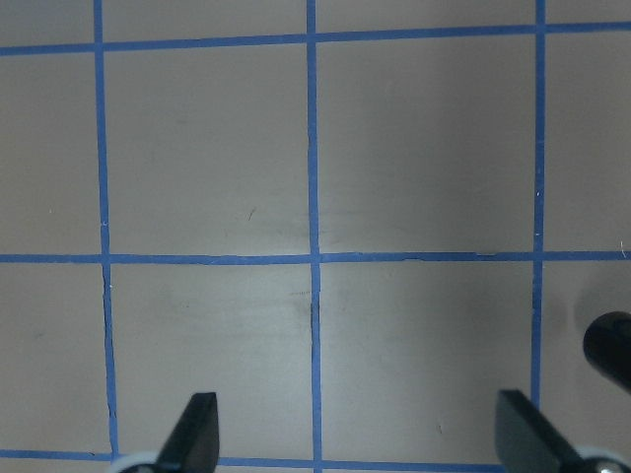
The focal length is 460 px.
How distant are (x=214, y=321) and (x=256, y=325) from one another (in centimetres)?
4.9

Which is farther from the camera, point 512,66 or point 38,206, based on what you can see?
point 38,206

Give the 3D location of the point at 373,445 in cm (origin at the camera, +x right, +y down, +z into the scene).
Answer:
(6.0, 23.8, 51.6)

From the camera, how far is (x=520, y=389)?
501 mm

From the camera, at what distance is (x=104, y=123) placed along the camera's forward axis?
0.515 metres

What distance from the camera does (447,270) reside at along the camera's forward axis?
19.62 inches

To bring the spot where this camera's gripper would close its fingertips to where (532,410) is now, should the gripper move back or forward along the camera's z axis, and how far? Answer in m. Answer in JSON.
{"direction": "back", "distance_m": 0.031}

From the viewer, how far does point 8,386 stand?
0.543 m

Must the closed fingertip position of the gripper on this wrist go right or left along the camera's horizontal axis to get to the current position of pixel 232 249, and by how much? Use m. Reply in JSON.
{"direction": "left", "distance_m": 0.111}

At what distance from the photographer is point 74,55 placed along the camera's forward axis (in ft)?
1.681

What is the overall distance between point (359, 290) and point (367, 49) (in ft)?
0.857

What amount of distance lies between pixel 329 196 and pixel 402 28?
0.640 ft

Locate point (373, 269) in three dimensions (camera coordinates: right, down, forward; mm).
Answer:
(59, 37, 504)

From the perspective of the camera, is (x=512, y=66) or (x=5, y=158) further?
(x=5, y=158)

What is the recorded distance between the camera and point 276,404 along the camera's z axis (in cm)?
52.1

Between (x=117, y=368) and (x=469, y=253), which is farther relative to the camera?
(x=117, y=368)

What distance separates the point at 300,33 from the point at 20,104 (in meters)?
0.331

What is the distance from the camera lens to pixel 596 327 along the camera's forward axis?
448mm

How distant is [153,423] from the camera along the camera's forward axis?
0.533 m

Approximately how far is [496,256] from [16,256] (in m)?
0.548

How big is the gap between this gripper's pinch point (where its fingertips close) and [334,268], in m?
0.347

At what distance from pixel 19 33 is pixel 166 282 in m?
0.329

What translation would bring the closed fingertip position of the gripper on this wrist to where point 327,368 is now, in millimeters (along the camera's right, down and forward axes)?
(-3, 91, 354)

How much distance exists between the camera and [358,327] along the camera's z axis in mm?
509

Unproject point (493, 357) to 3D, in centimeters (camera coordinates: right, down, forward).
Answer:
(19.1, 13.4, 50.1)
